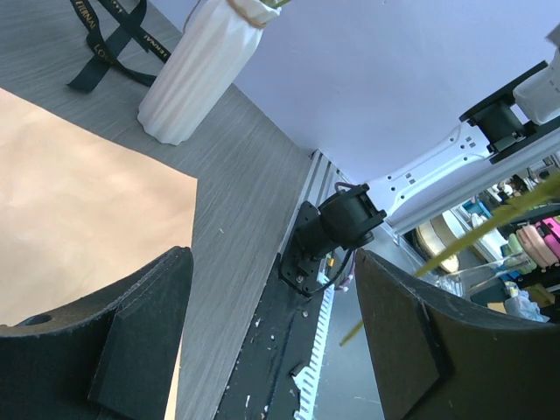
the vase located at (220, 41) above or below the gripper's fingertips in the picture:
above
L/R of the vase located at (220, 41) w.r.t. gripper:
left
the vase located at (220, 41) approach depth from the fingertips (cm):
31.7
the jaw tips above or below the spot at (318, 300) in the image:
above
